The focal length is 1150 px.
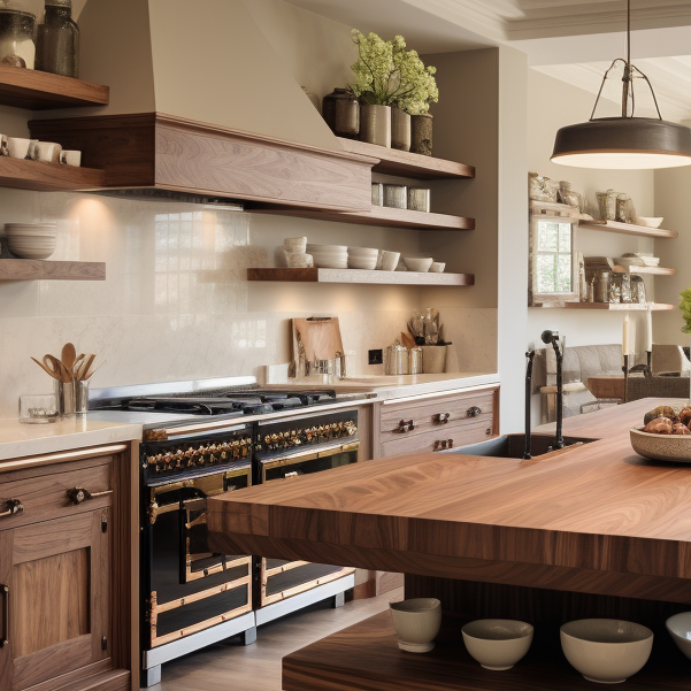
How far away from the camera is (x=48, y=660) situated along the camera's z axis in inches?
142

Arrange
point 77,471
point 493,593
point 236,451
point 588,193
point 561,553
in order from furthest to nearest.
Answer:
point 588,193, point 236,451, point 77,471, point 493,593, point 561,553

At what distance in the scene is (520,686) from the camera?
2.36 m

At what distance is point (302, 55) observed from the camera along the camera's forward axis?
5927mm

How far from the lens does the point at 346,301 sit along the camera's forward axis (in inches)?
249

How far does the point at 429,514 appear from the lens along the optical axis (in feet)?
7.70

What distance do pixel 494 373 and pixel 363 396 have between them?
1.62 meters

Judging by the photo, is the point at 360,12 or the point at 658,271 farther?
the point at 658,271

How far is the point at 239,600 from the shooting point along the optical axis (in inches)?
176

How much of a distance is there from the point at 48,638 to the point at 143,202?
1.99 metres

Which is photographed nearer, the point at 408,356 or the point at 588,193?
the point at 408,356

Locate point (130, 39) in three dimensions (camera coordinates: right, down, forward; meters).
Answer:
(-0.81, -1.15, 4.51)

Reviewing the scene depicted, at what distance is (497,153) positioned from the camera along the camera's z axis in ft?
22.0

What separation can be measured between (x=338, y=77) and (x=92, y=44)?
188cm

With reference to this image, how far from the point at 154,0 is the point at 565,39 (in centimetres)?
283

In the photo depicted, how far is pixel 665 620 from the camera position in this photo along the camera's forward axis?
2.76 metres

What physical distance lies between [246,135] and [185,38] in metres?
0.44

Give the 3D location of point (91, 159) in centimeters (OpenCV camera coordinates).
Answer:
(-94, -69, 440)

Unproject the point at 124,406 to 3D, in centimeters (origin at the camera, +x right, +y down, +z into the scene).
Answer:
(-89, 25, 473)

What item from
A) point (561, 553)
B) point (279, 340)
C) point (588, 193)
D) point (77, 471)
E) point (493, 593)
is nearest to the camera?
point (561, 553)

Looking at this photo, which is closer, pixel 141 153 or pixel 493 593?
pixel 493 593

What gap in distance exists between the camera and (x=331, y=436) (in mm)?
4995

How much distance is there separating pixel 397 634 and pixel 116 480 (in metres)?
1.51
